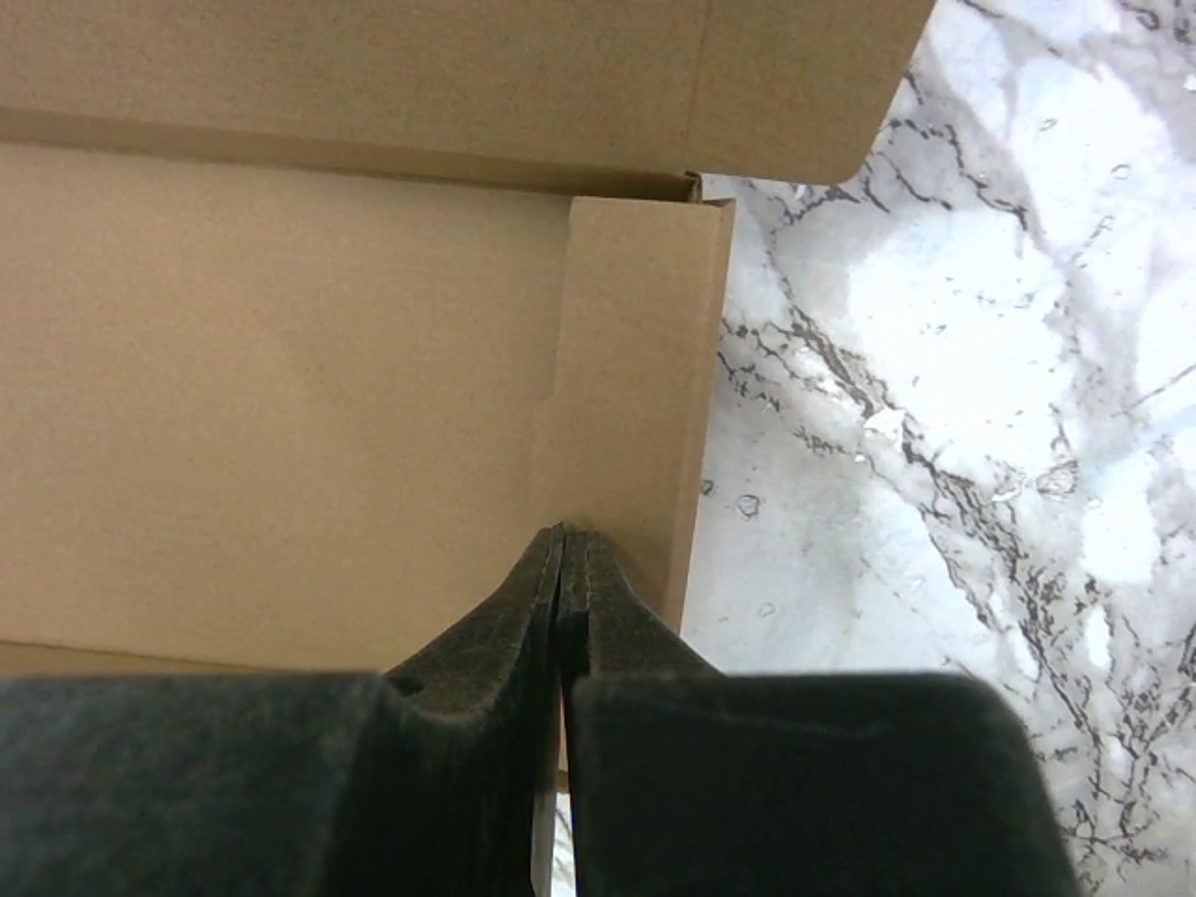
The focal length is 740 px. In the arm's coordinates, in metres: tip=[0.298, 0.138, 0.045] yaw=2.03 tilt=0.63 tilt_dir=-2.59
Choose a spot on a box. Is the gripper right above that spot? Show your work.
Box: pixel (281, 372)
Spot straight below the gripper: (578, 498)
Gap right in the picture ≈ -0.069 m
Gap up in the picture ≈ 0.031 m
Picture right, in the arm's axes = (cos(yaw), sin(yaw)) = (cos(2.03), sin(2.03)) = (-0.443, 0.896)
Picture up, in the arm's axes = (-sin(yaw), cos(yaw)) = (-0.896, -0.443)
Move = gap right × picture right + gap up × picture up = -0.069 × (-0.443, 0.896) + 0.031 × (-0.896, -0.443) = (0.003, -0.076) m
Goal = tip + move = (0.298, 0.138) + (0.003, -0.076) = (0.301, 0.062) m
Length of the move = √(0.003² + (-0.076)²) = 0.076 m
Lined up (within 0.02 m)? 0.076 ≥ 0.02, so no
